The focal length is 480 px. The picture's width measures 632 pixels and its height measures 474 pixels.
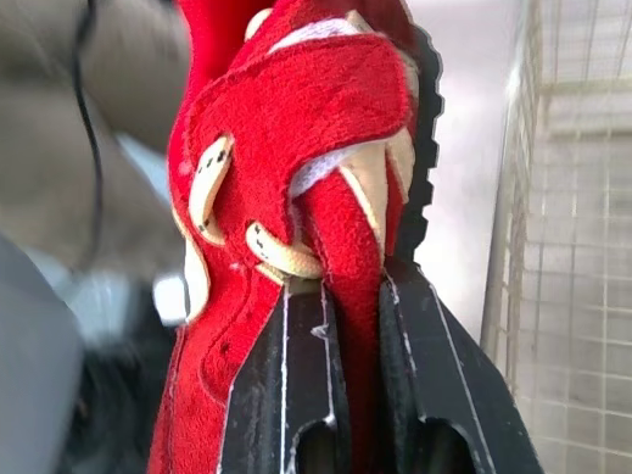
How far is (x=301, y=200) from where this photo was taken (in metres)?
0.082

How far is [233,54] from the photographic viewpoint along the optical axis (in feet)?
0.370

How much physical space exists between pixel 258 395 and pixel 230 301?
0.043 meters

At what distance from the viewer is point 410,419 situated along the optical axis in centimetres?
6.2

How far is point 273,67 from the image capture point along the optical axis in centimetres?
8.4

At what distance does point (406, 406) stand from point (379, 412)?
12 millimetres

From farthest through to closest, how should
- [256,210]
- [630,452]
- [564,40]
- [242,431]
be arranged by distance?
[564,40] > [630,452] > [256,210] > [242,431]

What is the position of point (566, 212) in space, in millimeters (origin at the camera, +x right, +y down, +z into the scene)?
(115, -11, 220)

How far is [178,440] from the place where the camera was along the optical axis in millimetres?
104

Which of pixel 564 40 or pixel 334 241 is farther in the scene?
pixel 564 40

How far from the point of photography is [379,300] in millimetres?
77

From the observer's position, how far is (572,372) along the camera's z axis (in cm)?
19.6

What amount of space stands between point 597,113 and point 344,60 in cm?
19.9

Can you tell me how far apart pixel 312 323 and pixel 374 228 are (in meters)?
0.019

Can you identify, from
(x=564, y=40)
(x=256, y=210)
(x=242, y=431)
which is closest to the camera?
(x=242, y=431)

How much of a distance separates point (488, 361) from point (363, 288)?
21 mm

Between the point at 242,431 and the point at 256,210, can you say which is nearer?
the point at 242,431

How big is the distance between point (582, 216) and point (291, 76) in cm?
18.4

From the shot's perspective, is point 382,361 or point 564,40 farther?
point 564,40

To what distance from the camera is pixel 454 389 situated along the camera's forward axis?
2.46 inches

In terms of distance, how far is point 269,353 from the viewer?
0.067m

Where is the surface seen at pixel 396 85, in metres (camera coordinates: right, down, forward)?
(0.014, -0.026, 0.083)

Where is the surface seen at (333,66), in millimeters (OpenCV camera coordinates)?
(3, -29, 82)
